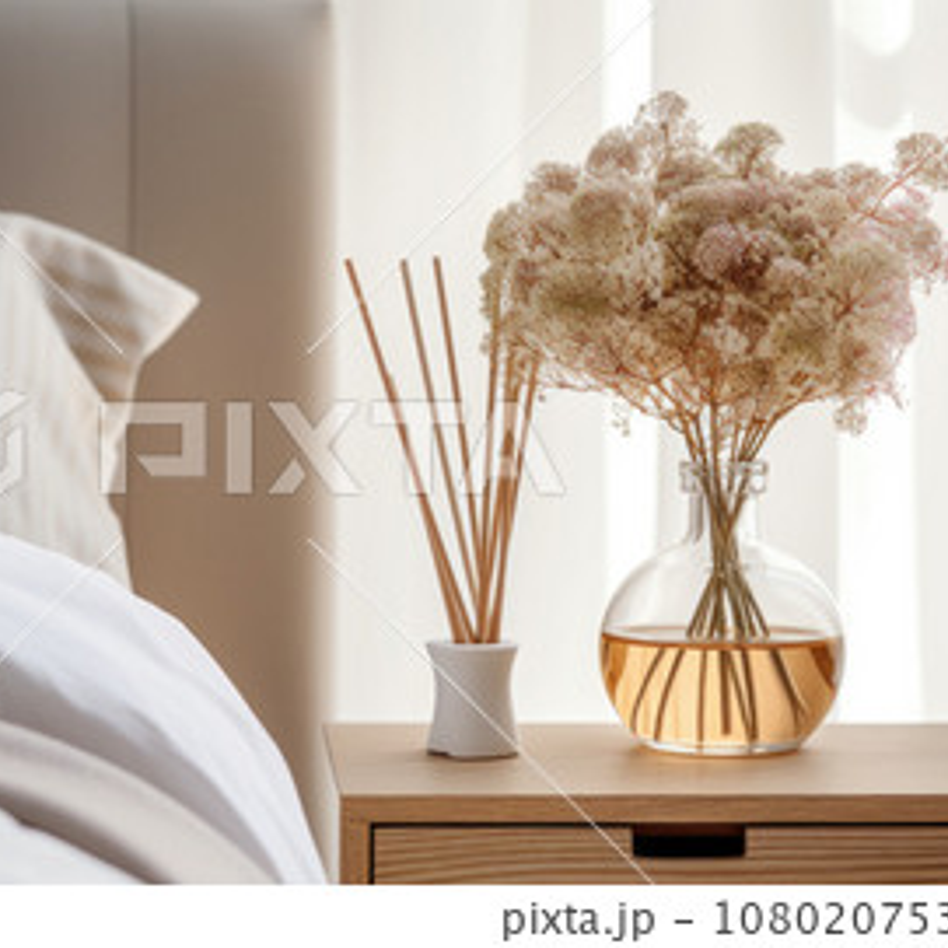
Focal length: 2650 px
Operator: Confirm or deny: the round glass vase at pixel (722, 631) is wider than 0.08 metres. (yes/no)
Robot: Yes.
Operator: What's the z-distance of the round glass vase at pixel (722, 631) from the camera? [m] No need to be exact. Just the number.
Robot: 1.8
